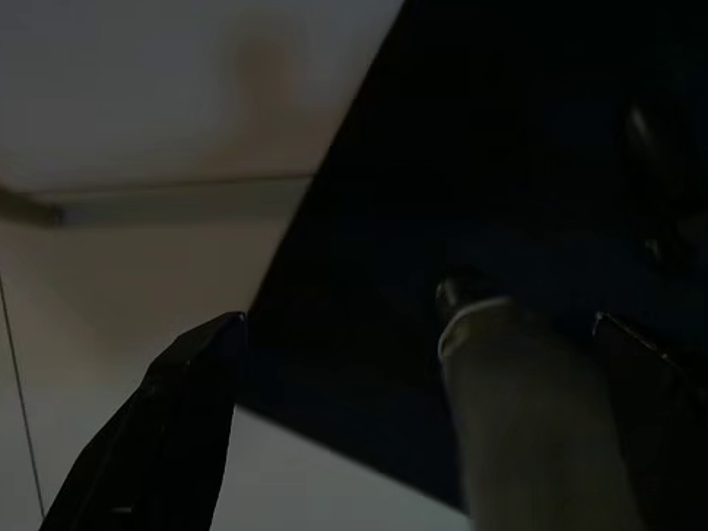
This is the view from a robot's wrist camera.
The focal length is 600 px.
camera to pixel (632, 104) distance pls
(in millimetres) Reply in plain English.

Its depth is about 592 millimeters.

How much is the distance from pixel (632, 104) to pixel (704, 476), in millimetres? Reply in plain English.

Approximately 602 millimeters.

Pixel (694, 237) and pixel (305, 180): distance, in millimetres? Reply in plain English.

About 393 millimeters, straight-line.

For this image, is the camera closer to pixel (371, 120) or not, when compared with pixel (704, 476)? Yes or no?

no

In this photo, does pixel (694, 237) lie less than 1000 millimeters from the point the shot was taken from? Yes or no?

yes

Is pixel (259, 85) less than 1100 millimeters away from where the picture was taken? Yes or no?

yes

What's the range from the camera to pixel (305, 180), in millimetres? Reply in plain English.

It's about 634 millimeters away.

